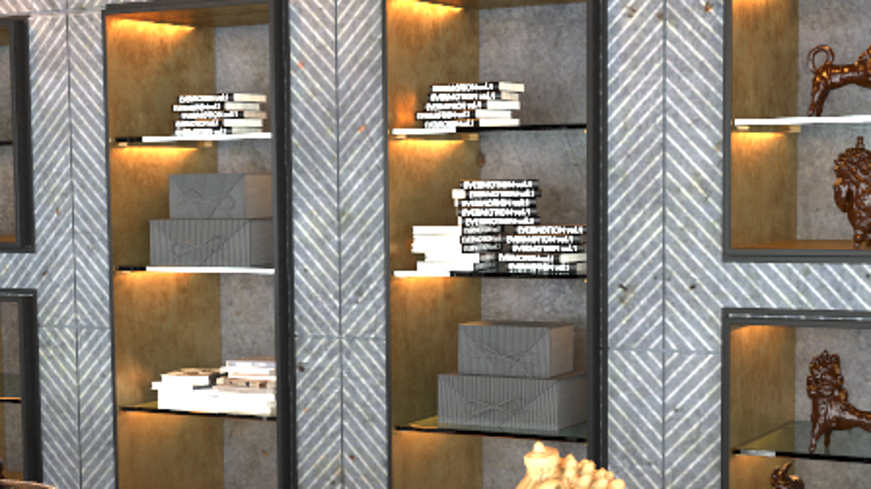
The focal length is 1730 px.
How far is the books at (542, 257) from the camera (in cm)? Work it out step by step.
Endpoints: (501, 259), (586, 257)
True span ≈ 26.5 cm
Span in the image = sqrt((586 - 501)^2 + (259 - 257)^2) = 85 px
Distance = focal length * true span / span in the image = 1730 * 26.5 / 85 = 539.4 cm
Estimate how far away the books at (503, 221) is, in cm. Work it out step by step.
Endpoints: (457, 221), (539, 218)
True span ≈ 25.8 cm
Span in the image = sqrt((539 - 457)^2 + (221 - 218)^2) = 82 px
Distance = focal length * true span / span in the image = 1730 * 25.8 / 82 = 544.3 cm
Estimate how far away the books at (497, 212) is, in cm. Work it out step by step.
Endpoints: (457, 213), (537, 213)
True span ≈ 24.9 cm
Span in the image = 537 - 457 = 80 px
Distance = focal length * true span / span in the image = 1730 * 24.9 / 80 = 538.5 cm
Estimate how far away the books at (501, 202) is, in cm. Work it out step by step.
Endpoints: (454, 201), (535, 207)
True span ≈ 25.7 cm
Span in the image = sqrt((535 - 454)^2 + (207 - 201)^2) = 81 px
Distance = focal length * true span / span in the image = 1730 * 25.7 / 81 = 548.9 cm
